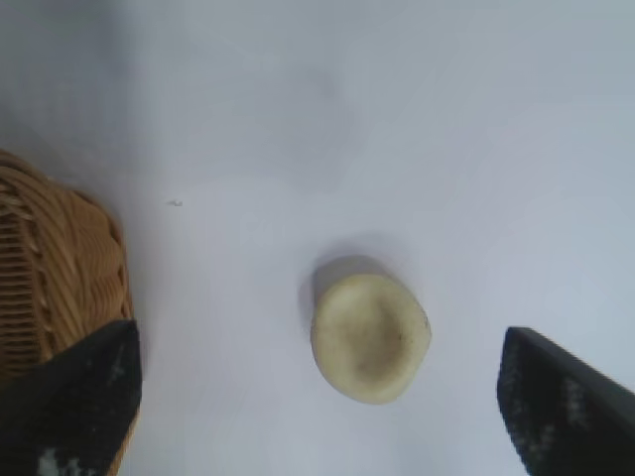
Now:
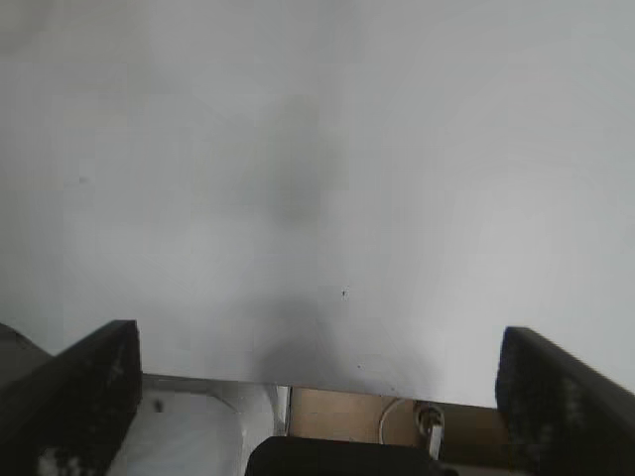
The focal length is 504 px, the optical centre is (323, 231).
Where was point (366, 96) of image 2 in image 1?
out of view
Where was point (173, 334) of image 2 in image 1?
out of view
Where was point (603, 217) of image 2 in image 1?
out of view
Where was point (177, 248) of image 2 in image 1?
out of view
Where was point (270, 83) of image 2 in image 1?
out of view
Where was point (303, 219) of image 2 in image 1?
out of view
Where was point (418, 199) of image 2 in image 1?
out of view
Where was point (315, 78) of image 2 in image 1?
out of view
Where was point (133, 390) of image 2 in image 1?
on the gripper
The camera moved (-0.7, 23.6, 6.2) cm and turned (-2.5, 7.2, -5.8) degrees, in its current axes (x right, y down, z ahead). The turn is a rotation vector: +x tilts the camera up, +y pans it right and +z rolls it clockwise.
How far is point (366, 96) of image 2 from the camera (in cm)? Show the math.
Same point in image 1: out of view, so can't triangulate
Depth ≈ 25.6 cm
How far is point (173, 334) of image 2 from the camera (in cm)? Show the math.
Same point in image 1: out of view, so can't triangulate
Depth ≈ 29.4 cm
